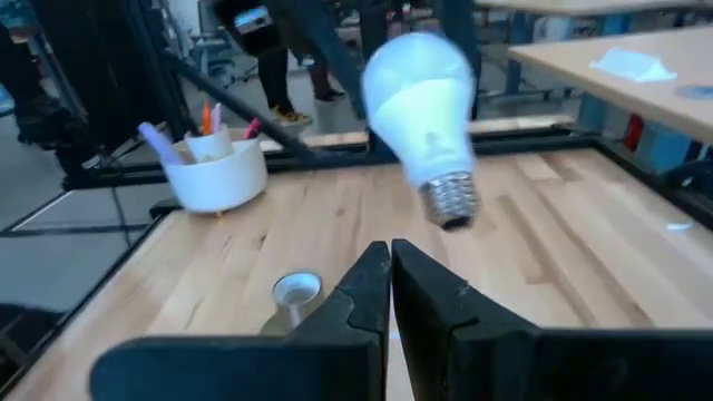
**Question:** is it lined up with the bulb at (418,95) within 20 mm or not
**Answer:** no

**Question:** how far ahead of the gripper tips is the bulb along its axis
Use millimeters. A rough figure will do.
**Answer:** 69 mm

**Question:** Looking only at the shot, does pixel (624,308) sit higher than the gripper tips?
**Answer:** no

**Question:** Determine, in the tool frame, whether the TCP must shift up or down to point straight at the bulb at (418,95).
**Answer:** up

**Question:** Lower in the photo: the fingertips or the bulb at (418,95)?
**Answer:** the fingertips

